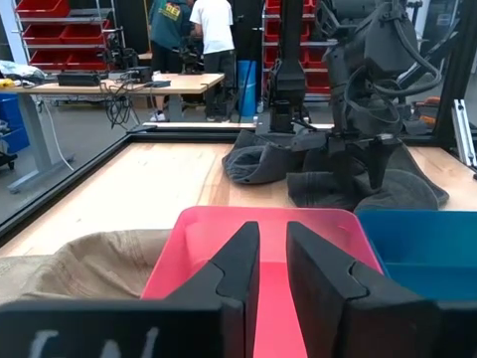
The fingertips will meet the hat located at <98, 268> after a gripper-frame move of 15.8 cm left, 13.7 cm down and 17.8 cm forward.
Lining my fingers up with the pink plastic bin located at <207, 225> takes a sideways move of 5.3 cm left.
Along where the gripper points, the separation between its tips and the pink plastic bin located at <207, 225> is 23.0 cm.
